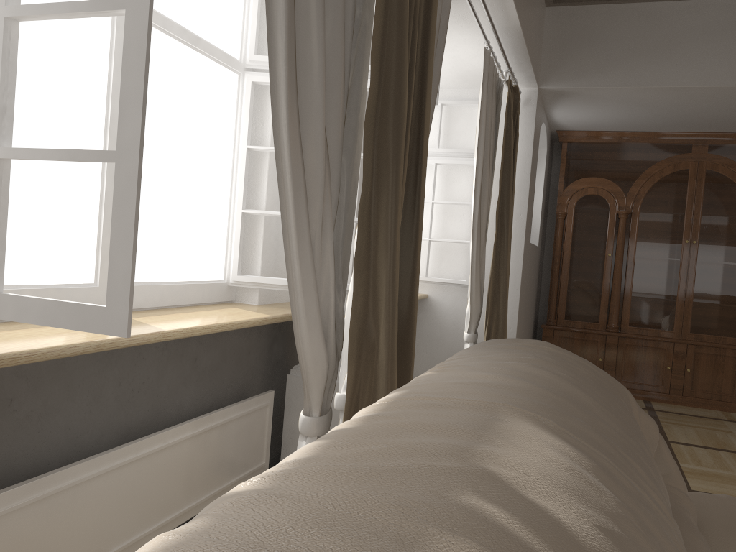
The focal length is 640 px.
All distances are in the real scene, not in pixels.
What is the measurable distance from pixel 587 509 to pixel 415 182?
1.53 meters

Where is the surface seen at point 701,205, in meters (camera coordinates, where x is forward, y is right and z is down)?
(5.37, 2.81, -0.60)

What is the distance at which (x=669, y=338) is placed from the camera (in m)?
5.41

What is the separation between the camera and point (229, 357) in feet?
8.51

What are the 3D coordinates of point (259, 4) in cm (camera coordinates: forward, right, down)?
(270, -46, -115)

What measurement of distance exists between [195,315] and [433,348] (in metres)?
2.72

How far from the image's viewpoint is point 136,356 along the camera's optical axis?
2051 millimetres

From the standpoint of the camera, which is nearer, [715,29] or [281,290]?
[281,290]

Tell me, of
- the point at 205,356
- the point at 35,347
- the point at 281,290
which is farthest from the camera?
the point at 281,290

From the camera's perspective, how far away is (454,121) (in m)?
4.61

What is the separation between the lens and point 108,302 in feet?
3.77

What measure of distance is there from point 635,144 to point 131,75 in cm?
526

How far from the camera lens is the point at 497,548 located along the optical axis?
393 millimetres

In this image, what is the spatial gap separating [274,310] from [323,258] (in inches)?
41.9

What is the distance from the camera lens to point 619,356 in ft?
18.2

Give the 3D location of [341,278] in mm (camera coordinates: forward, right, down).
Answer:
(1763, -75, 7)

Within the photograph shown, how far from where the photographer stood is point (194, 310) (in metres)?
2.38

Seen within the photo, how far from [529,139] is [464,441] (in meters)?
4.12

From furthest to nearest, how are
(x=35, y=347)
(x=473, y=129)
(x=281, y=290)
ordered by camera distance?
(x=473, y=129), (x=281, y=290), (x=35, y=347)

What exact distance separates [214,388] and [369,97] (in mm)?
1405

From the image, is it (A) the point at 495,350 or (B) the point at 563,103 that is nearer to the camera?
(A) the point at 495,350

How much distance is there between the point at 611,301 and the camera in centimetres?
559

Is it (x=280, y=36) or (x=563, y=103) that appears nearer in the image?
(x=280, y=36)
